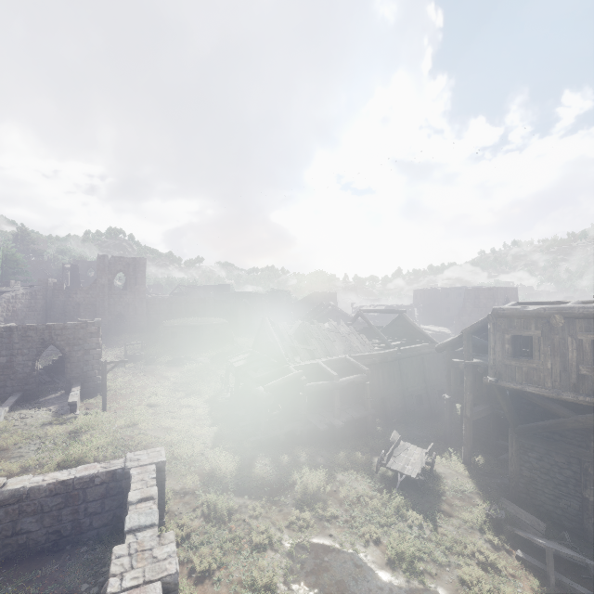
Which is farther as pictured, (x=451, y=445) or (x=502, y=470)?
(x=451, y=445)

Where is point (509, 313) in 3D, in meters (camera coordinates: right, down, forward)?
(8.61, 0.66, 12.05)

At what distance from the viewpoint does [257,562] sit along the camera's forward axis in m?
9.41

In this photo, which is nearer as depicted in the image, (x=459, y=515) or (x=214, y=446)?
(x=459, y=515)

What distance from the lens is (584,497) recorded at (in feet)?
37.9

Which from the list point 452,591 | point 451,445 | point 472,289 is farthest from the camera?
point 472,289

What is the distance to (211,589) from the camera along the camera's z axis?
8461 mm

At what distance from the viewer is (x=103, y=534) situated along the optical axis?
393 inches

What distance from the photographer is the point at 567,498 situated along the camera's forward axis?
12.0m

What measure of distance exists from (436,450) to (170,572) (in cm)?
1669

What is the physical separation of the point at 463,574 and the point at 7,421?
71.4 feet

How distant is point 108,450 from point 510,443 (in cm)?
1898

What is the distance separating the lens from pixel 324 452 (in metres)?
16.0

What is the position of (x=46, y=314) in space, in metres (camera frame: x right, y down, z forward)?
(-31.08, 2.13, 36.91)

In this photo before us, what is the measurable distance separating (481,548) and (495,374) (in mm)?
6212

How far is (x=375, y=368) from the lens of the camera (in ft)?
73.3

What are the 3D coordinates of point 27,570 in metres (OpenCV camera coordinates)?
(-7.82, 7.92, 8.61)

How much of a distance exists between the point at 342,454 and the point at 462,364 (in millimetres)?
7908

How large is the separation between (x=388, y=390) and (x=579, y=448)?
1167 cm

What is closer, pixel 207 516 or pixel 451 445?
pixel 207 516

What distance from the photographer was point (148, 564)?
6363 mm

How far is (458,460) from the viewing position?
54.6 ft

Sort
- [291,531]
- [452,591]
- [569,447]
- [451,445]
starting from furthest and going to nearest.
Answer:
[451,445] > [569,447] > [291,531] > [452,591]
